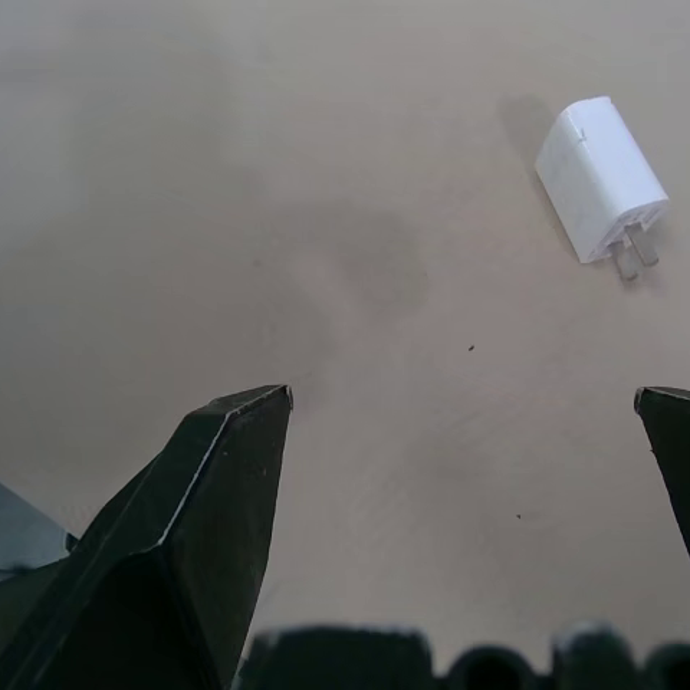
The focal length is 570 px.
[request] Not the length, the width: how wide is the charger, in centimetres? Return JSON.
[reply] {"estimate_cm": 3.3}
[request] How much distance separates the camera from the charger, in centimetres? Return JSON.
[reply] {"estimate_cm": 17.4}
